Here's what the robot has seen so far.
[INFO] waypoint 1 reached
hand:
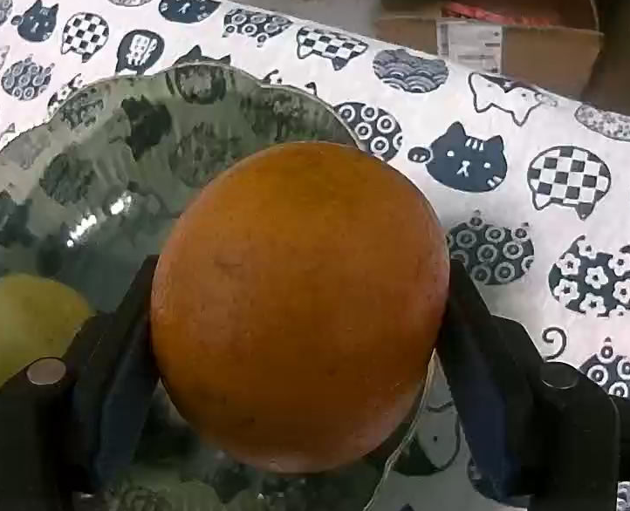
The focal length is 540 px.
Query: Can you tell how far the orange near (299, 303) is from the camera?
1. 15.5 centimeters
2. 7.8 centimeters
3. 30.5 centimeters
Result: 2
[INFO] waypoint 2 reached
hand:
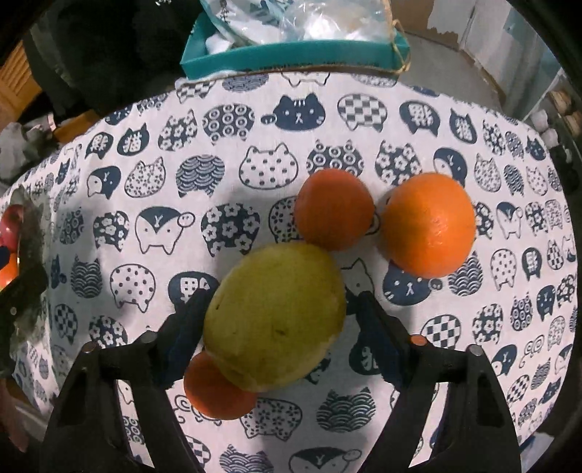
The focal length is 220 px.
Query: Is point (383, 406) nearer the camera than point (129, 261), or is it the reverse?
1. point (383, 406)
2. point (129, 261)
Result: 1
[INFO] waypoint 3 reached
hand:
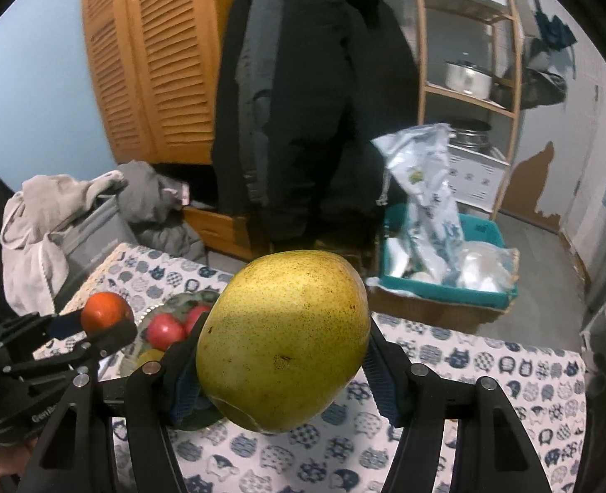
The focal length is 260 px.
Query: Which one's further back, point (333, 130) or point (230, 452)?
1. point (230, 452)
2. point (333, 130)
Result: 2
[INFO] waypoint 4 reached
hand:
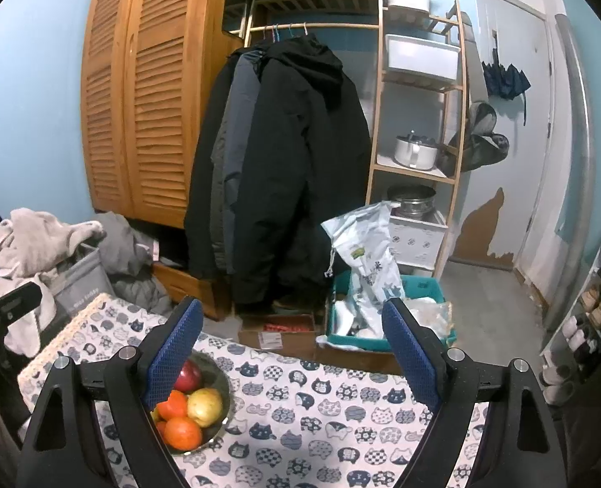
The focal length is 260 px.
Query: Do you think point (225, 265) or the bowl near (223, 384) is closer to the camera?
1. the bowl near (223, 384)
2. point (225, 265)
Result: 1
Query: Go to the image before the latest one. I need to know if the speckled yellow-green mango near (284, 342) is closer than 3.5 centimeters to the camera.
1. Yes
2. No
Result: 2
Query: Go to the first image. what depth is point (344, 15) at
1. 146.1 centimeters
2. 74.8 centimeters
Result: 2
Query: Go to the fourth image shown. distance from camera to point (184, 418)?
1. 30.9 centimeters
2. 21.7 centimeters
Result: 1
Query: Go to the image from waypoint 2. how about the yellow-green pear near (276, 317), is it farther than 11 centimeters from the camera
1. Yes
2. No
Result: 2
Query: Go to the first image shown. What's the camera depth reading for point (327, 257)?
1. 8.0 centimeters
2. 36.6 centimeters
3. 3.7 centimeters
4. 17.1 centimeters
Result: 1
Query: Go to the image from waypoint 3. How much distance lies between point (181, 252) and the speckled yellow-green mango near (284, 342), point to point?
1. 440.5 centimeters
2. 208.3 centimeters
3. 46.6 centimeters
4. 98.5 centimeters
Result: 4
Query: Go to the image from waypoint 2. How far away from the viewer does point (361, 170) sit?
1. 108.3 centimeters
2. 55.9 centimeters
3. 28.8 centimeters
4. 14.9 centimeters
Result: 4
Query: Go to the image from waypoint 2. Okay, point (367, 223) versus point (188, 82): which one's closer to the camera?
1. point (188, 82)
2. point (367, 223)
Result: 2
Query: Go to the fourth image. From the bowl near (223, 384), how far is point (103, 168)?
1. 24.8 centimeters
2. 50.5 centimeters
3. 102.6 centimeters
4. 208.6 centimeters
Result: 3
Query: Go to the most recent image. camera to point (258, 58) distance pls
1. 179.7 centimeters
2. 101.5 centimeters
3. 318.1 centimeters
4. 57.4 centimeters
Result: 4
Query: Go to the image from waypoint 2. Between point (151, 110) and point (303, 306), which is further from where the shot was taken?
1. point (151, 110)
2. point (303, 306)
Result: 1
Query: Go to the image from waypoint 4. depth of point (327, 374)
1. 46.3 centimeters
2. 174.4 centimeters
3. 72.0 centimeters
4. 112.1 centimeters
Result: 1
